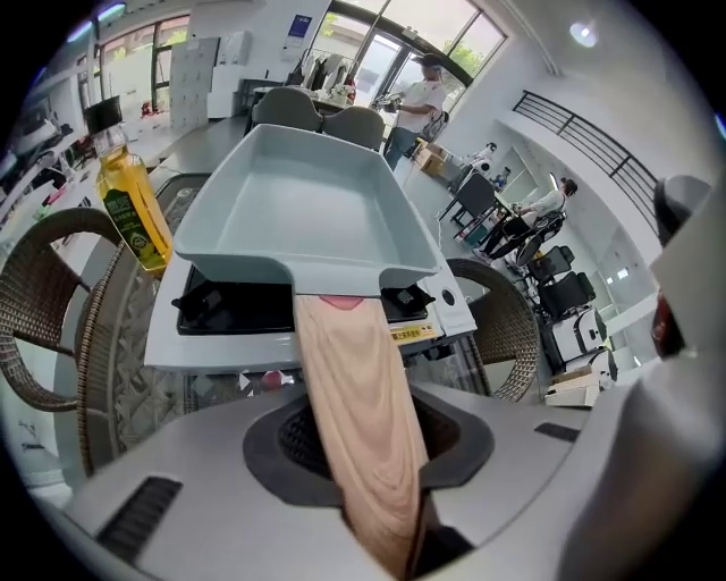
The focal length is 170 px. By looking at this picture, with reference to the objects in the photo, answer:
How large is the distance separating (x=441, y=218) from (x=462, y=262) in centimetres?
189.2

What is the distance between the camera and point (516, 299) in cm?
53.1

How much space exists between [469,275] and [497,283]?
0.391 feet

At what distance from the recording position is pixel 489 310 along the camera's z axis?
23.82 inches

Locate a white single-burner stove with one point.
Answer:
(203, 345)

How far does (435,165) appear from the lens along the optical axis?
329.4cm

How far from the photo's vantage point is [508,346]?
515mm

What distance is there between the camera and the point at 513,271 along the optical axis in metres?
2.622

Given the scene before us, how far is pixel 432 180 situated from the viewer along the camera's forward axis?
10.653 ft

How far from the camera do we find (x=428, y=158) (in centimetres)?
316.0

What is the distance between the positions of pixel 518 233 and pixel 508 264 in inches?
44.72

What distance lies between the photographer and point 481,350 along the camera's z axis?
0.602m

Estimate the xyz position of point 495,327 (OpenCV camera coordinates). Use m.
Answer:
(0.515, 0.137, 0.579)

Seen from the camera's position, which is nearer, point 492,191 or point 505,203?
point 492,191

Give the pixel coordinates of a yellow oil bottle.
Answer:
(131,199)

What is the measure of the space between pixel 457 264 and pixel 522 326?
34.3 centimetres

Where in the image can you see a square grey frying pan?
(300, 203)

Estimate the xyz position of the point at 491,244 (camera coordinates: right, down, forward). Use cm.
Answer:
(174.6, -67.0, 201.1)
